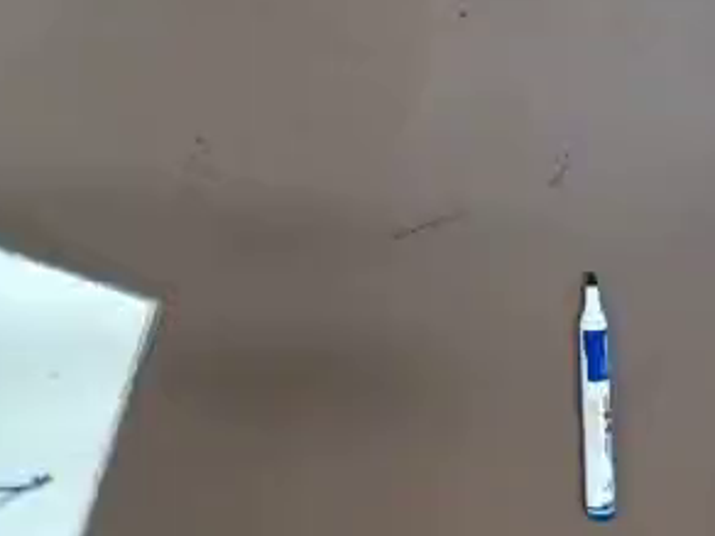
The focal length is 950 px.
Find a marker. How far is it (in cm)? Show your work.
Location: (593, 319)
Edges: (592, 272), (601, 519)
Apparent size = sqrt((601 - 592)^2 + (519 - 272)^2) = 247 px
Real size: about 13.7 cm
Depth = focal length * real size / apparent size = 950 * 13.7 / 247 = 52.7 cm
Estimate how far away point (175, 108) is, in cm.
50.5
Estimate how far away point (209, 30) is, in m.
0.501
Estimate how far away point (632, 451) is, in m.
0.526
